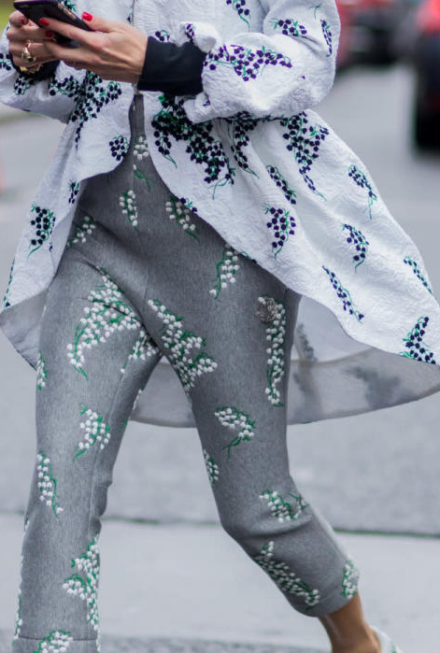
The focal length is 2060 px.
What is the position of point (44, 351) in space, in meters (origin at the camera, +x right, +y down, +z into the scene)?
(-0.27, 0.04, 3.19)

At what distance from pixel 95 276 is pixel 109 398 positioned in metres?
0.19

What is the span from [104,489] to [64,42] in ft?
2.25

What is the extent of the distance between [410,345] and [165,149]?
1.63 feet

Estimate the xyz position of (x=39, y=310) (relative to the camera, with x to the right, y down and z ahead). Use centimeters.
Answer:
(-29, -3, 337)

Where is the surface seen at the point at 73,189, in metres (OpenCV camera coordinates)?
(-0.23, -0.21, 3.18)

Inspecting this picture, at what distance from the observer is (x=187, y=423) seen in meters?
3.47

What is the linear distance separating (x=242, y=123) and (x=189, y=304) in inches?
11.4

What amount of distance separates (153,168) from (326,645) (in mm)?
1417

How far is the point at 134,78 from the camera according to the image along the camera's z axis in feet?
9.76

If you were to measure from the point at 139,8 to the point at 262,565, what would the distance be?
0.92 m

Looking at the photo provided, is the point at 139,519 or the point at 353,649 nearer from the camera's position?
the point at 353,649

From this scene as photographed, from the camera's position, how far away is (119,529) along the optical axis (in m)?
4.99

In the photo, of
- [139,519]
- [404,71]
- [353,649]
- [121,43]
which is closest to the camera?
[121,43]

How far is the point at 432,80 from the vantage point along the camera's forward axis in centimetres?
1387

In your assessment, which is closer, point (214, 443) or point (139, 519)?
point (214, 443)

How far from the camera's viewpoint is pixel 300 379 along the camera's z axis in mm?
3448

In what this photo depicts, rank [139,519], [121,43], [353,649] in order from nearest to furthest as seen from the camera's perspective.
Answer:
[121,43] < [353,649] < [139,519]

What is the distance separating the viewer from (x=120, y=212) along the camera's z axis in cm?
316

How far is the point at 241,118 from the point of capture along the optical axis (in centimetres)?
311

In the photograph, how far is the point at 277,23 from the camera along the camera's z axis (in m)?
3.06

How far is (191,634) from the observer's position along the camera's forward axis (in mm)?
4233

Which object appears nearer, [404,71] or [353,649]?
[353,649]
